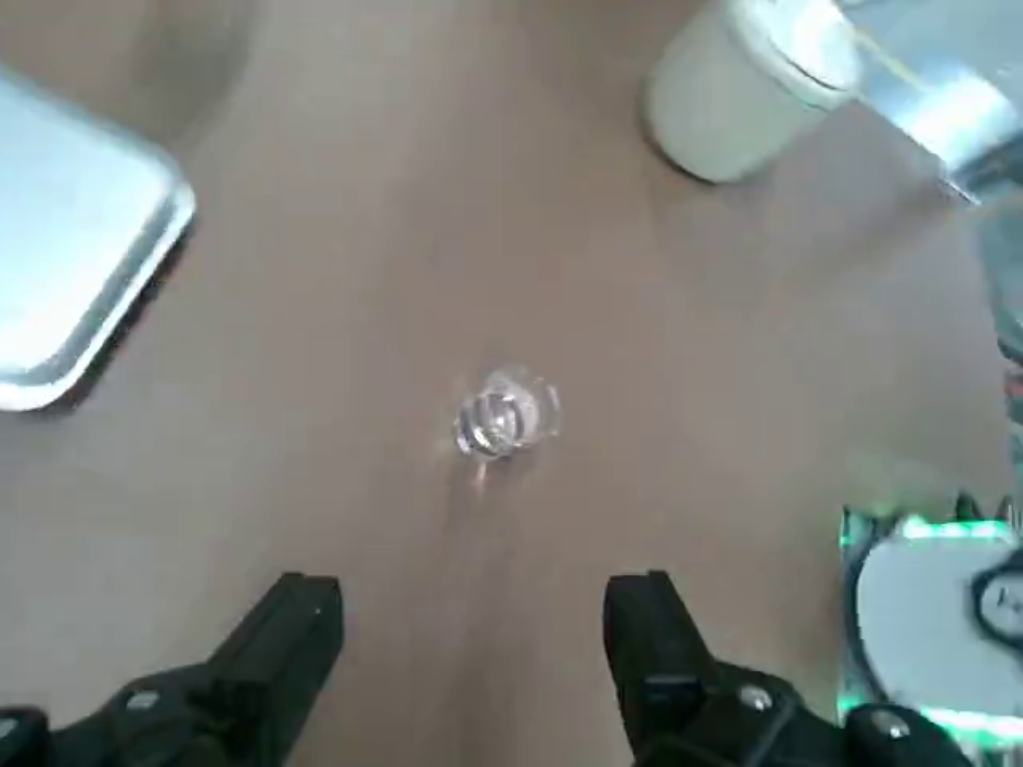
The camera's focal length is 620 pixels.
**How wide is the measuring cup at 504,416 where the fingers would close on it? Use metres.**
0.053 metres.

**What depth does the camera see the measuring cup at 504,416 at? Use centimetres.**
42.2 centimetres.

